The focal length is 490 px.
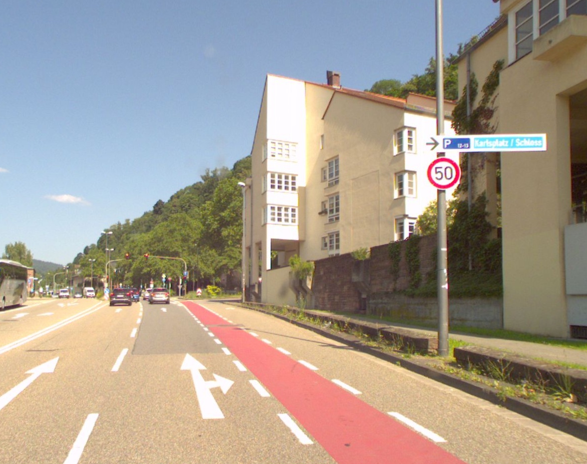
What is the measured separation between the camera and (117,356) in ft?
31.9

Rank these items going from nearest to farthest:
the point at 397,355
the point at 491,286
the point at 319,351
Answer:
1. the point at 397,355
2. the point at 319,351
3. the point at 491,286

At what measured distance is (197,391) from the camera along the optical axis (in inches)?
264

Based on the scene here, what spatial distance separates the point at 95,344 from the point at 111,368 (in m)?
4.23

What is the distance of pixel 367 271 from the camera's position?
23798 mm

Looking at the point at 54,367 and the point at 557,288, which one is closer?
the point at 54,367

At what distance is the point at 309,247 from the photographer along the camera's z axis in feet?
137

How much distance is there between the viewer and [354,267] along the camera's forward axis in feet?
80.9

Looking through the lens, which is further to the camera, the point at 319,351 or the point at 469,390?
the point at 319,351

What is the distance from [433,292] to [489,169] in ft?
13.7

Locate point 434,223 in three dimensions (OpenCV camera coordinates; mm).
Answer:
(7994, -333, 31830)

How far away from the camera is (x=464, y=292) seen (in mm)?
16002

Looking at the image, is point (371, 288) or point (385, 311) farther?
point (371, 288)

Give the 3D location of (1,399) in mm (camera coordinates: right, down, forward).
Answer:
(-3894, 2202, 5681)

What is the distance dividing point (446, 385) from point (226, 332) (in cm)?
887

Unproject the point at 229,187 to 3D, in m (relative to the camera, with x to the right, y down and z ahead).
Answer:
(-10.88, -7.02, 79.07)

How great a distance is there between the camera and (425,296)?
18.0 m

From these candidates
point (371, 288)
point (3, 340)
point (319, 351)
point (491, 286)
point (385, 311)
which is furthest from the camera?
point (371, 288)

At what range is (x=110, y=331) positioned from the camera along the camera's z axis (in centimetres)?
1580

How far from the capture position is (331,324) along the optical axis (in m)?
16.0

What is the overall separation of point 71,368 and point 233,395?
360 cm

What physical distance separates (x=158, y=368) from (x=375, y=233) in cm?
2599

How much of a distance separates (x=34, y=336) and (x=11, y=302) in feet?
72.7
